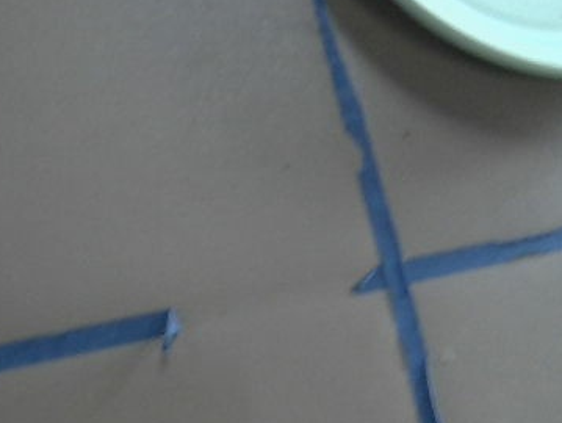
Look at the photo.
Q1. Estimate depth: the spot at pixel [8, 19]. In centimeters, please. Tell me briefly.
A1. The camera is separated from the spot at pixel [8, 19] by 30 centimeters.

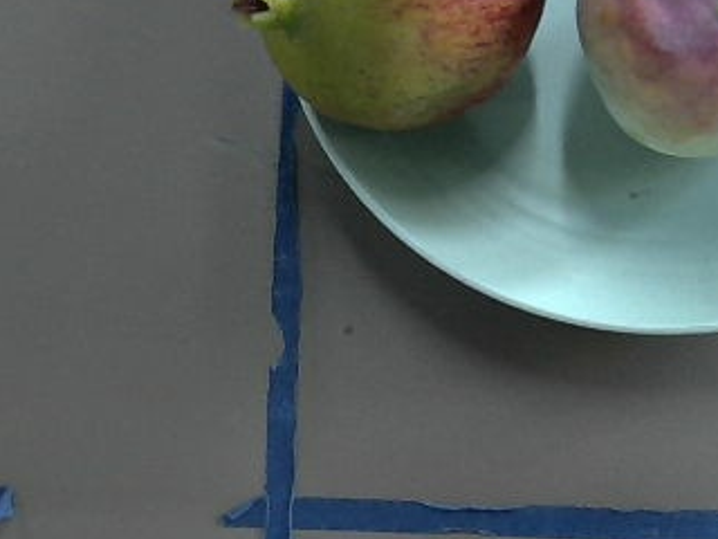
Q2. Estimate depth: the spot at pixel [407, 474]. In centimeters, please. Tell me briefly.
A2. The camera is separated from the spot at pixel [407, 474] by 32 centimeters.

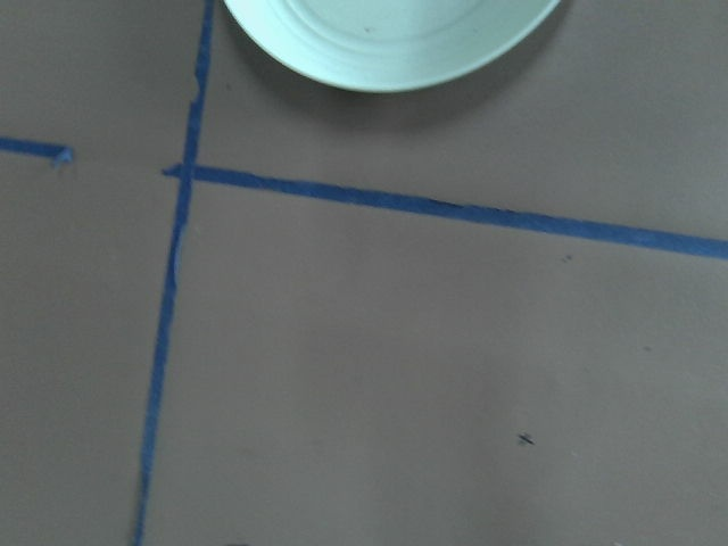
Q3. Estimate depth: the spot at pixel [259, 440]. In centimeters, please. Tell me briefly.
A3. The camera is separated from the spot at pixel [259, 440] by 34 centimeters.

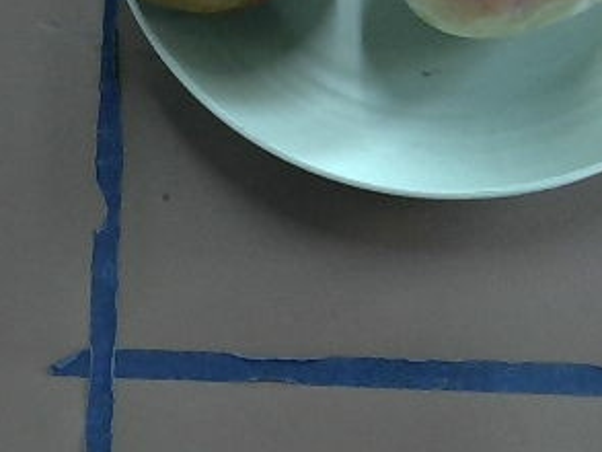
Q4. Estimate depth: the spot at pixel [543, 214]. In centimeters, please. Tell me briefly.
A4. The camera is separated from the spot at pixel [543, 214] by 31 centimeters.

